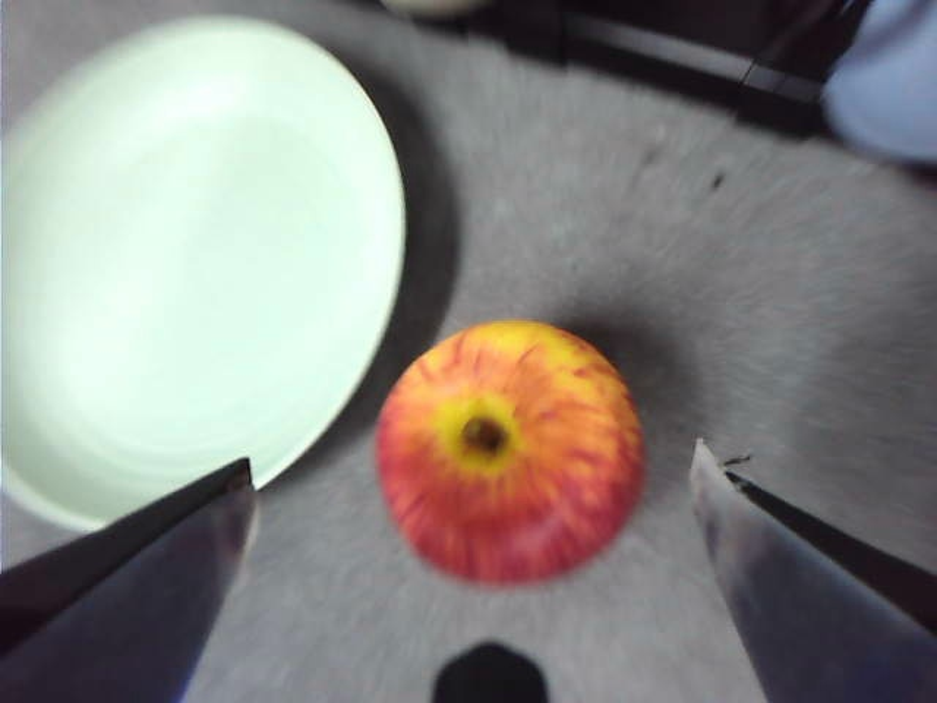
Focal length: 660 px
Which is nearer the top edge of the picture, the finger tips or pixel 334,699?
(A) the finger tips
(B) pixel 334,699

A

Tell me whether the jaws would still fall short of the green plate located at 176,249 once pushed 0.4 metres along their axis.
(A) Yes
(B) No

B

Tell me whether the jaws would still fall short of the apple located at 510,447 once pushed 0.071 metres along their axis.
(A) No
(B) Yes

A

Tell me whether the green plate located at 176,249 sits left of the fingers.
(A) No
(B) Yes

B

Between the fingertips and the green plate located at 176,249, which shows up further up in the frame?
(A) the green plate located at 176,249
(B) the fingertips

A

